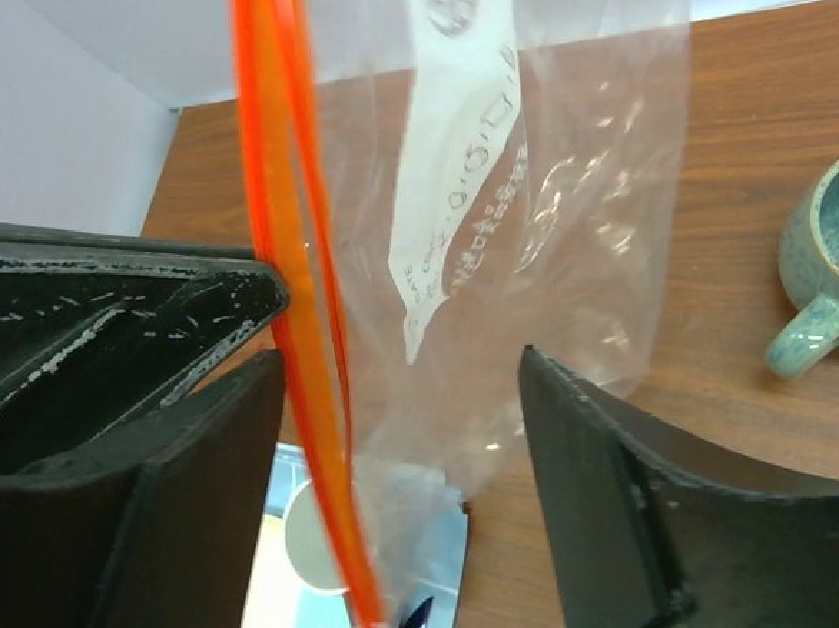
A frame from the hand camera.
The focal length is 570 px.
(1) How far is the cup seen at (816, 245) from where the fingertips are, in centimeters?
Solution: About 23.7 cm
